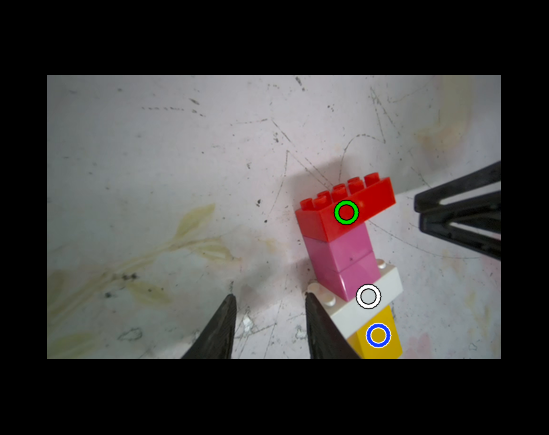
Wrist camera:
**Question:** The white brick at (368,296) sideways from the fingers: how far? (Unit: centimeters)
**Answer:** 6.4 centimetres right

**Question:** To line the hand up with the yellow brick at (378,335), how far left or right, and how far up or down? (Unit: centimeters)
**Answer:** 7.3 centimetres right, then 3.1 centimetres down

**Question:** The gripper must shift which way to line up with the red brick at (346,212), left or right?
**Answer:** Right

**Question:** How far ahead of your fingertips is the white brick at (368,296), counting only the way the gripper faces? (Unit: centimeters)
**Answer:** 0.8 centimetres

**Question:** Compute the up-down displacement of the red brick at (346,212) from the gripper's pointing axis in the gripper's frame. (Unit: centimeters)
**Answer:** 4.3 centimetres up

